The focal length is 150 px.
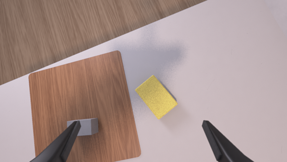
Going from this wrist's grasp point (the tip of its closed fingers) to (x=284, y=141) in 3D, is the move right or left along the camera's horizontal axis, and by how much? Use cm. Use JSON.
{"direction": "right", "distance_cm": 31.3}

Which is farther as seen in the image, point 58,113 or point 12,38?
point 12,38

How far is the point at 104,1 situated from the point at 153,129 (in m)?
1.091

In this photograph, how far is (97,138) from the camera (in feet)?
1.290

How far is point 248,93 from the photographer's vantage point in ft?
1.196

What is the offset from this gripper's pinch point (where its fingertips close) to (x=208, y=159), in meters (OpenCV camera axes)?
(0.151, 0.150, 0.242)

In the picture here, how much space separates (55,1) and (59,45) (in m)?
0.373

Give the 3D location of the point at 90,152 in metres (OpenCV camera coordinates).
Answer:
(-0.135, 0.182, 0.390)

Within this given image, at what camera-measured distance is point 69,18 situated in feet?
3.811

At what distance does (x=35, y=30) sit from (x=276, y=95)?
58.05 inches

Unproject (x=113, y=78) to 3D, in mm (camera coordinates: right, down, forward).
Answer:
(-81, -6, 413)

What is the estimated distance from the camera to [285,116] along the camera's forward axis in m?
0.347

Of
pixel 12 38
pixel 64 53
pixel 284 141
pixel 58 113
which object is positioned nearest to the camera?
pixel 284 141

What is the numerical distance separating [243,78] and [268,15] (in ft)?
0.579

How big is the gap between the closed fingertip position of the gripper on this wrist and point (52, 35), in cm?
130.6

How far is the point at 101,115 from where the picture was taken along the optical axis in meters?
0.401

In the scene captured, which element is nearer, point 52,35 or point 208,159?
point 208,159

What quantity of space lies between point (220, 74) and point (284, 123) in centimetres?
17.2

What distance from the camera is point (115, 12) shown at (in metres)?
1.119

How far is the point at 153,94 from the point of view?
1.212 ft

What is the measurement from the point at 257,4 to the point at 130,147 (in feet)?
1.602

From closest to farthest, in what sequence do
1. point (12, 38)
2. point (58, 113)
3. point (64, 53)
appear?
point (58, 113), point (64, 53), point (12, 38)

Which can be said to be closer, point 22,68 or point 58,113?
point 58,113

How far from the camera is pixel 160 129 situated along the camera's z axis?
0.378 m

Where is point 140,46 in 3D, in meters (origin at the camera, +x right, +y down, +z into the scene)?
(-0.010, -0.095, 0.419)

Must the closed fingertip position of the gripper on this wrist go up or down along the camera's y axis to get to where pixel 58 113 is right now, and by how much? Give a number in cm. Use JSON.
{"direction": "down", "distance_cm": 5.6}

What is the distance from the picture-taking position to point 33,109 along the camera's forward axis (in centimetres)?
42.9
